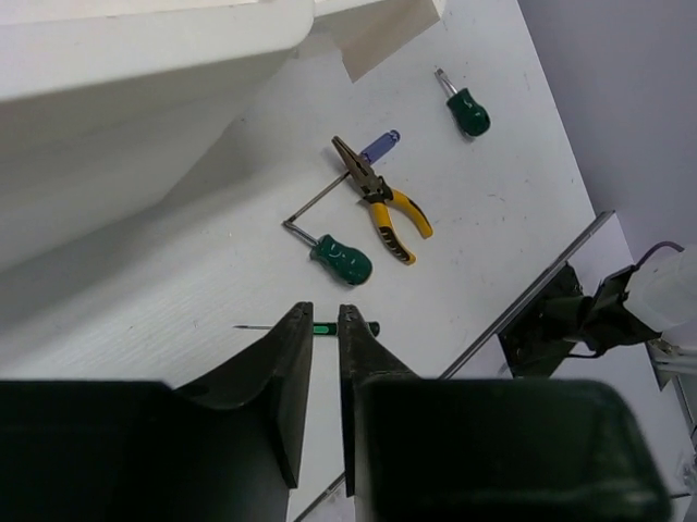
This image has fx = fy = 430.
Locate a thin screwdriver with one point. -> <326, 328>
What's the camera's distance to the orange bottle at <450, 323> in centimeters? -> I don't see an orange bottle.
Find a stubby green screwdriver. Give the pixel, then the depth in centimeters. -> <341, 262>, 40.7 cm
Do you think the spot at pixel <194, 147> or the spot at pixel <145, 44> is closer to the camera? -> The spot at pixel <145, 44> is closer.
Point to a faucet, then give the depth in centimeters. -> I don't see the faucet anywhere in the frame.
